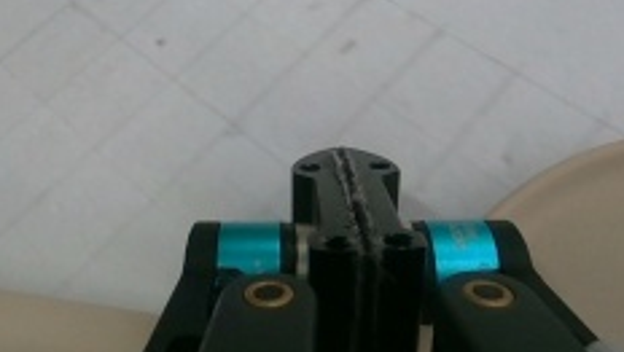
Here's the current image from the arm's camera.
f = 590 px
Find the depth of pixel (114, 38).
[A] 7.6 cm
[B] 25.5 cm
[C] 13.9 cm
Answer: [C]
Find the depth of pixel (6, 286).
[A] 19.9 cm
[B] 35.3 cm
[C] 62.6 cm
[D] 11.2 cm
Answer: [D]
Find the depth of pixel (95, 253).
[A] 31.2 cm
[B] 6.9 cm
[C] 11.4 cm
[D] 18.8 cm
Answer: [C]
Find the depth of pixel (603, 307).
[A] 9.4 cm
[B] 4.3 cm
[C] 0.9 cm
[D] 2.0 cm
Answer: [A]
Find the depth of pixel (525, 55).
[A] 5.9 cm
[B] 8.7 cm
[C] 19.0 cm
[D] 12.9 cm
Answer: [D]
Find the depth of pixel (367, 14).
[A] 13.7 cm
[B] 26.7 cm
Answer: [A]
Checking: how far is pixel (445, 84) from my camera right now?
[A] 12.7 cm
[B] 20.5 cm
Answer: [A]
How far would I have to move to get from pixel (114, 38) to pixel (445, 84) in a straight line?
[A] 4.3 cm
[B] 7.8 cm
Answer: [B]
